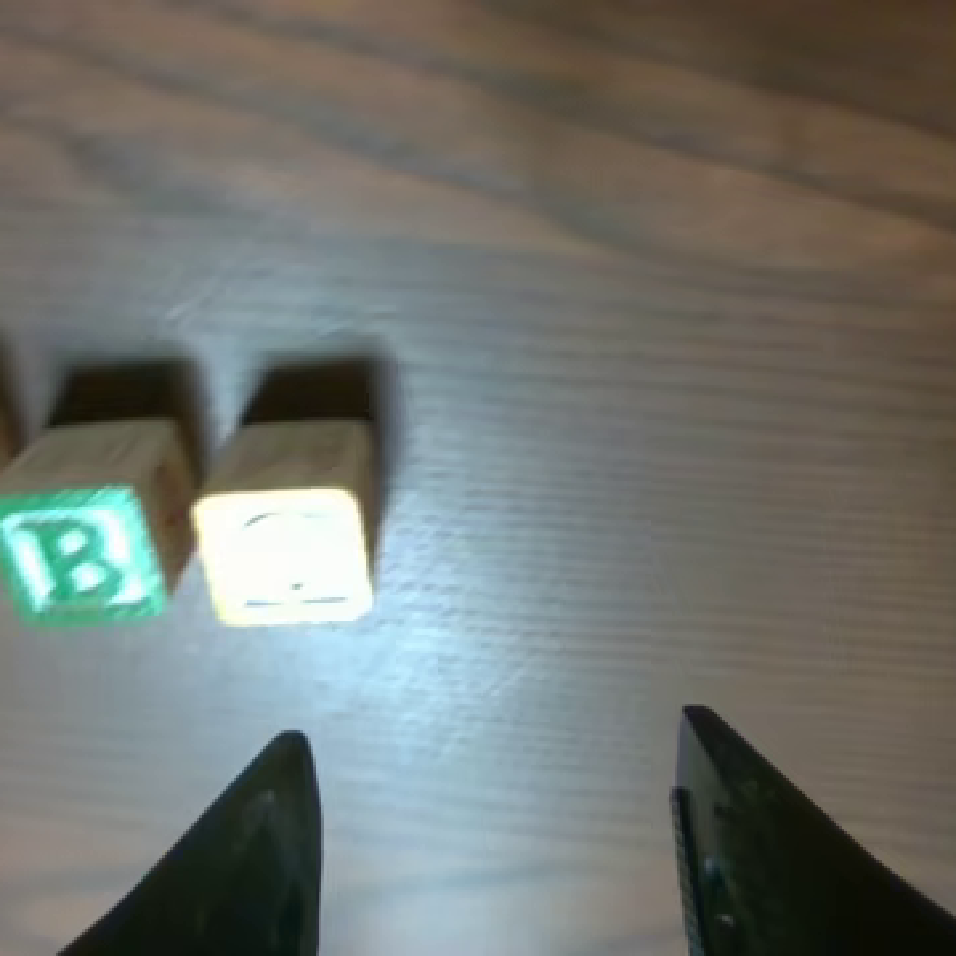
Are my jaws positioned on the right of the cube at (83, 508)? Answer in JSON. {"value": true}
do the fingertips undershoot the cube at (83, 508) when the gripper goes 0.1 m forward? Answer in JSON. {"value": false}
